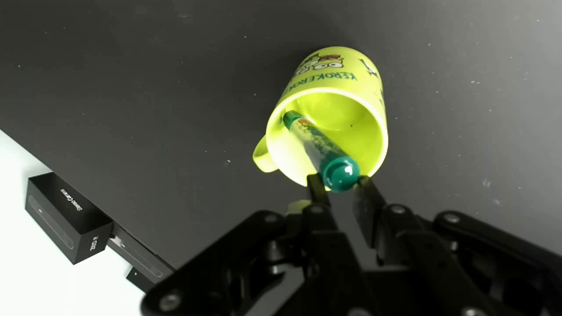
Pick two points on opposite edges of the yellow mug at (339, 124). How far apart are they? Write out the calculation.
Physical size ~ 7.8 cm
Opposite edges: (280, 97), (387, 147)
Apparent size = sqrt((387 - 280)**2 + (147 - 97)**2) = 118 px
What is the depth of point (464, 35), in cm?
25.6
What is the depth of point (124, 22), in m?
0.315
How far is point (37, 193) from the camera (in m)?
0.741
